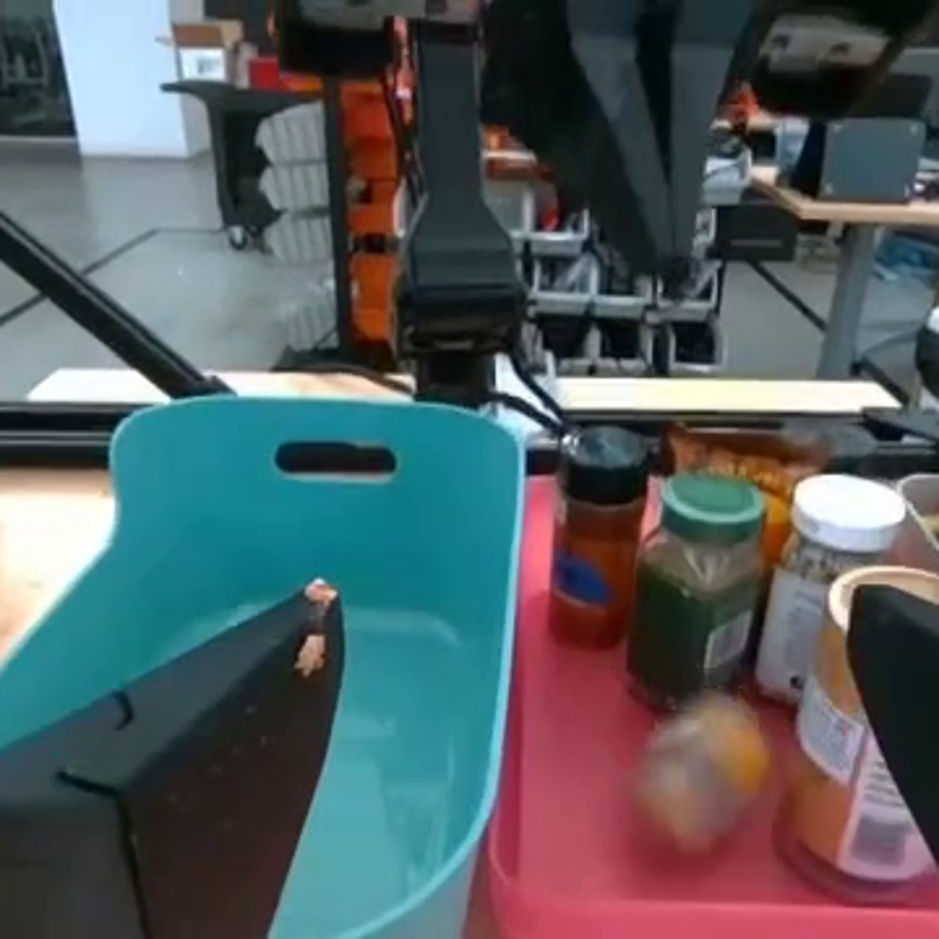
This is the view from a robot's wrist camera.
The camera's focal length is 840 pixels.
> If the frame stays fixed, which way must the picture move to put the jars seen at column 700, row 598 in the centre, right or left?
Left.
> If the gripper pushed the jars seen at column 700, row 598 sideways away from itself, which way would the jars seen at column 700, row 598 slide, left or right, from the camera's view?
Right.
